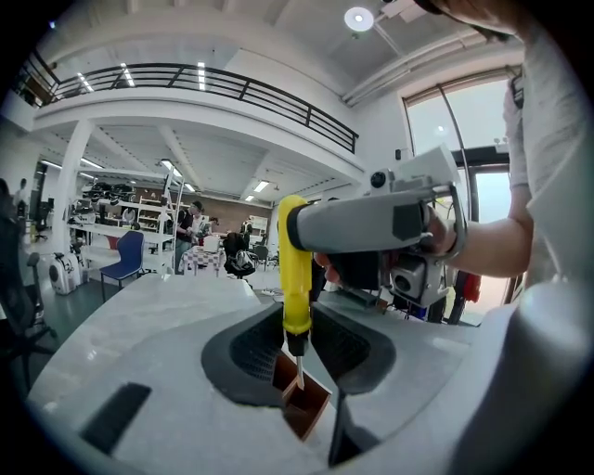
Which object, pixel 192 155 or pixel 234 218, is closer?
pixel 192 155

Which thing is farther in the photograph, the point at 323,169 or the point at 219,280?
the point at 323,169

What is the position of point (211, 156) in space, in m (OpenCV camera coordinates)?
(-2.114, -1.935, 2.854)

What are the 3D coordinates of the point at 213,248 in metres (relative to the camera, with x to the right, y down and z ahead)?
(-1.595, 0.250, 2.410)

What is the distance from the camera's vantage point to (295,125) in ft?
6.498

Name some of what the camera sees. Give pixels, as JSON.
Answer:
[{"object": "window", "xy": [468, 116]}, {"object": "bowed balcony rail", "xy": [231, 86]}]

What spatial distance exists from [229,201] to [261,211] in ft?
4.606

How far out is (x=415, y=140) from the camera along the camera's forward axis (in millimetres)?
2071

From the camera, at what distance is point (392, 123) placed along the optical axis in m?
2.203

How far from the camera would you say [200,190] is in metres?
5.125

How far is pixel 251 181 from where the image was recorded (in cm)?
411.8

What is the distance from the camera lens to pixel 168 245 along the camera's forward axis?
3.051 meters

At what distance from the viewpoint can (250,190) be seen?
15.740 feet

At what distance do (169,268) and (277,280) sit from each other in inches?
104.20

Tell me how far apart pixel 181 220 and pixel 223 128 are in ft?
5.916

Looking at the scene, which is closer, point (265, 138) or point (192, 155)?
point (265, 138)

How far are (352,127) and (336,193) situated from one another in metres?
1.885

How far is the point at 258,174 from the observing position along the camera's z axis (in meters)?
3.745
